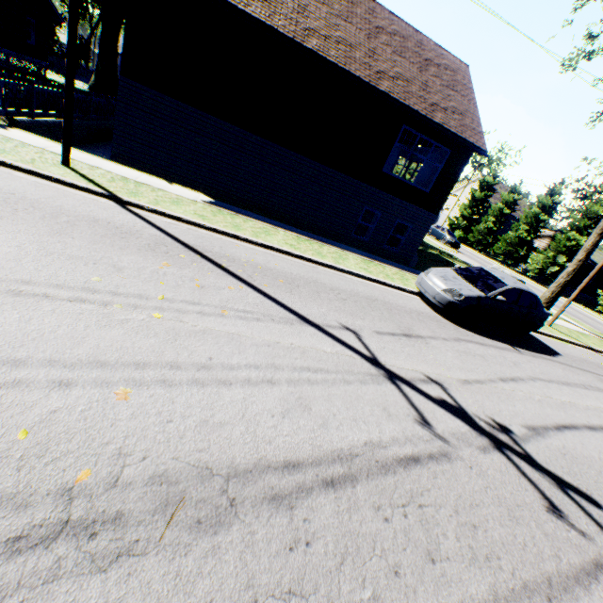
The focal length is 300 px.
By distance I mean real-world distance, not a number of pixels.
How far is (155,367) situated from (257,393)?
1146 millimetres

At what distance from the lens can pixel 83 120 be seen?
14.5 metres

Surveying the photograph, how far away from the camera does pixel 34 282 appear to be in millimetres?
3697

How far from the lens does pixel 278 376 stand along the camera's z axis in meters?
3.90

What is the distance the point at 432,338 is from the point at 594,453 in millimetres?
3340

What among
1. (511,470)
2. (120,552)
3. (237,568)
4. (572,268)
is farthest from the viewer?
(572,268)

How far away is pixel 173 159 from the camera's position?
12.5 m

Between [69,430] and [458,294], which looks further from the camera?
[458,294]

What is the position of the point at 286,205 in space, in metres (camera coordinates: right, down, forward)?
(-0.70, -4.55, 14.35)

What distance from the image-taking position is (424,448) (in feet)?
12.4

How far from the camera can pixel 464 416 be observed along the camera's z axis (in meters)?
4.79

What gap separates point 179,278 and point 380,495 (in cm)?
424

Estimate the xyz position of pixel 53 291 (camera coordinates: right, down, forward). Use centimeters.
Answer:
(-303, -12, 368)

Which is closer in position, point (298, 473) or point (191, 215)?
point (298, 473)

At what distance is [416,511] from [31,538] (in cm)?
305

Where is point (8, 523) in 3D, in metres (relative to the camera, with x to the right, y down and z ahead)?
(-1.76, 1.33, 1.81)

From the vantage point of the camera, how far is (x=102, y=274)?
14.3ft

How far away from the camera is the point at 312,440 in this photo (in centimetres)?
321

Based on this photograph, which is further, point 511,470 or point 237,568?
point 511,470

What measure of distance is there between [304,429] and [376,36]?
58.0 feet

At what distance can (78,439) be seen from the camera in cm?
236

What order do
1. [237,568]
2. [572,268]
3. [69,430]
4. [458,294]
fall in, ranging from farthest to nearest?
[572,268]
[458,294]
[69,430]
[237,568]

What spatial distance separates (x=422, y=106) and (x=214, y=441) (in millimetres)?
15919
